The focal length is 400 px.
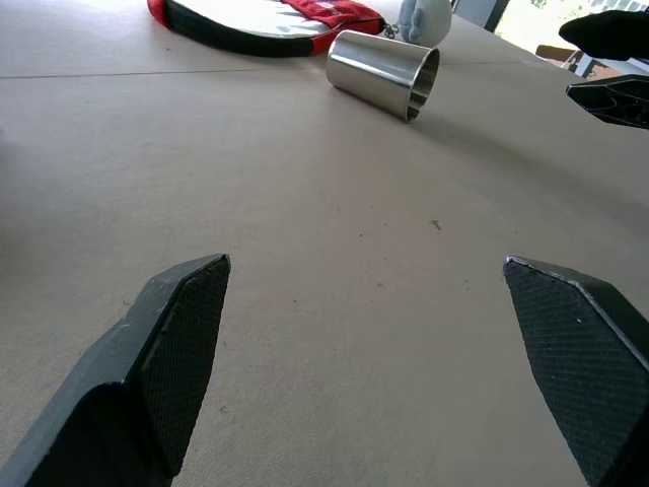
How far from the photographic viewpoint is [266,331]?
0.15 m

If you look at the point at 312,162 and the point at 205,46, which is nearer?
the point at 312,162

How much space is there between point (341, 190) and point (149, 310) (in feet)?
0.55

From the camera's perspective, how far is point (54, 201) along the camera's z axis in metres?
0.17

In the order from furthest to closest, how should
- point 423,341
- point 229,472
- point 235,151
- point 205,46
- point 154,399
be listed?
point 205,46, point 235,151, point 423,341, point 229,472, point 154,399

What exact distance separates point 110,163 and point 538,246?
239 millimetres

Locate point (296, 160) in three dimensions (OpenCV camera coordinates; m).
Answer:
(-0.016, -0.049, 0.234)

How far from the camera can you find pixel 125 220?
6.59 inches

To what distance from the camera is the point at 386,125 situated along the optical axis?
1.021 ft

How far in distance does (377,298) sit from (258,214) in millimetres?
69

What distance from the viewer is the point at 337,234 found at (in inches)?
7.74

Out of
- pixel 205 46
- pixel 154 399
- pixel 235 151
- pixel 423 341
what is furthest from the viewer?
pixel 205 46

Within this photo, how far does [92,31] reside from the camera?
30.3 cm

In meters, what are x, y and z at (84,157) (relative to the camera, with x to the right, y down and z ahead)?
(-0.116, -0.042, 0.191)

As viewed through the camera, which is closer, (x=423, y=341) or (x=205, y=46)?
(x=423, y=341)

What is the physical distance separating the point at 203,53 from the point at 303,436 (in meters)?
0.32

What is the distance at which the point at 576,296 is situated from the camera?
0.07 m

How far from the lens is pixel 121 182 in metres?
0.18

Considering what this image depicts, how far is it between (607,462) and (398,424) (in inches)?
3.07

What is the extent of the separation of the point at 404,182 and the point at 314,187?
63 mm

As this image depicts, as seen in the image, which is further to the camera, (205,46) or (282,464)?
(205,46)

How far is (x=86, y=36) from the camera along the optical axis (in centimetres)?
29.3

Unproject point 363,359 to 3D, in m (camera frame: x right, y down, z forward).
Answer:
(0.015, 0.043, 0.150)
